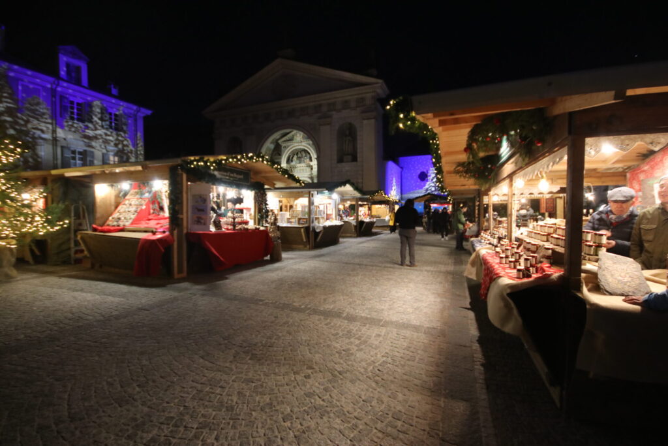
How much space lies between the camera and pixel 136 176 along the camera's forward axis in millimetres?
8023

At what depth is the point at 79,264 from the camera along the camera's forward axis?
8.84 meters

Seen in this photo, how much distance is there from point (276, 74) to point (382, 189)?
16.7m

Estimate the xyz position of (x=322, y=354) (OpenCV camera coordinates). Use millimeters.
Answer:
(-124, 1426, 3213)

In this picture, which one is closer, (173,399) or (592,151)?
(173,399)

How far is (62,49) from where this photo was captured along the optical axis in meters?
21.3

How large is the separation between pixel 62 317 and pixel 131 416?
3171mm

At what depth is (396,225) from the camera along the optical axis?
9094mm

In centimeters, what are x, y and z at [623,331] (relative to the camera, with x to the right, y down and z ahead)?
(198, 74, 203)

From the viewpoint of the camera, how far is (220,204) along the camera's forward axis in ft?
29.7

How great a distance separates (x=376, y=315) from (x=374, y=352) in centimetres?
121

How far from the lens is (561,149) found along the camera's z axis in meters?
2.90

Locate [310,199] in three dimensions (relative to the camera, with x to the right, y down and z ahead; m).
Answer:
(-1.01, -0.99, 12.55)

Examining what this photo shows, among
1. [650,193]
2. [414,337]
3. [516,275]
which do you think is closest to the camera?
[516,275]

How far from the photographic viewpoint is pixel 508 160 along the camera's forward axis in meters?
4.78

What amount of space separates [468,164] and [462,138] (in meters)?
1.54

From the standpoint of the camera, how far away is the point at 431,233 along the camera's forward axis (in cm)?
2217

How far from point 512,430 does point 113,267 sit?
8.81 metres

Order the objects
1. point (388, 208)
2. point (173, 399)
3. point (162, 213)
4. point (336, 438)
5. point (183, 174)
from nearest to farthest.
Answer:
point (336, 438) < point (173, 399) < point (183, 174) < point (162, 213) < point (388, 208)

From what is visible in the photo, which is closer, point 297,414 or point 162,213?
point 297,414

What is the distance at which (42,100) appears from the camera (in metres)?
19.7

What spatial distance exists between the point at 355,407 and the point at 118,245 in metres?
7.39

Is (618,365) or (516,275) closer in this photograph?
(618,365)
